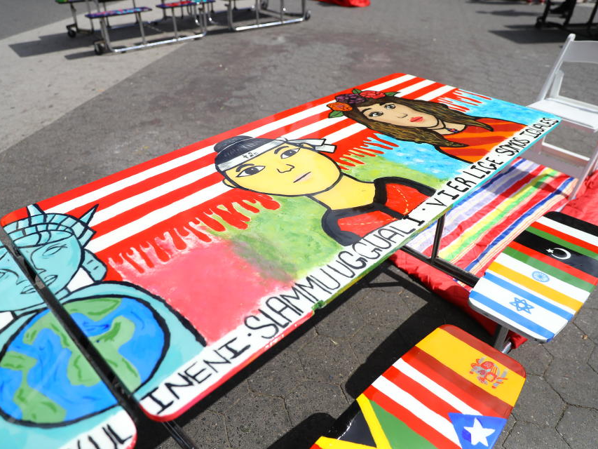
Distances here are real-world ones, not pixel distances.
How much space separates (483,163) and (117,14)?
586cm

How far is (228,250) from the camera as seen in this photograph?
127cm

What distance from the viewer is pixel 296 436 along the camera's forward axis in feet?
5.60

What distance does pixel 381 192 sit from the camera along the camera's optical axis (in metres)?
1.52

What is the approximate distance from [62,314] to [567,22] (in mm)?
9526

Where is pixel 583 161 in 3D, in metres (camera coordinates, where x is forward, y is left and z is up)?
(3.10, -2.15, 0.48)

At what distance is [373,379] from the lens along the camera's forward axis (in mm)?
1916

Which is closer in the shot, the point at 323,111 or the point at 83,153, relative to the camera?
the point at 323,111

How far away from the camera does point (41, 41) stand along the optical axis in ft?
21.9

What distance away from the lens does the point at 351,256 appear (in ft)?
4.09

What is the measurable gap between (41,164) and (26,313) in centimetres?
288

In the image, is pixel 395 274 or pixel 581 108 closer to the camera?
pixel 395 274

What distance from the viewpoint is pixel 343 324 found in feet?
7.20

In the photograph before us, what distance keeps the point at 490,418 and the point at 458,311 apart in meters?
1.10

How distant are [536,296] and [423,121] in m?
1.03

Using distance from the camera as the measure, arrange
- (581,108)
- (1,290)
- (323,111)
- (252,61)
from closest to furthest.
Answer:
(1,290) → (323,111) → (581,108) → (252,61)

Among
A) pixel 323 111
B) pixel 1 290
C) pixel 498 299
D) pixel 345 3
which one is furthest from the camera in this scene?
pixel 345 3

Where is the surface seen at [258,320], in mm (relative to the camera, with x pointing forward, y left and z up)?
(1054, 105, -250)

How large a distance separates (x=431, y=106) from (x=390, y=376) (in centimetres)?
156

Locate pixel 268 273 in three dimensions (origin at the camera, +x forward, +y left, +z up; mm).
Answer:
(1195, 91, -143)

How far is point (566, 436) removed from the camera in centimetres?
168

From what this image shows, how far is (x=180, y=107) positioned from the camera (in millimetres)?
4482

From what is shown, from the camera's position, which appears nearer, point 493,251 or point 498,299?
point 498,299
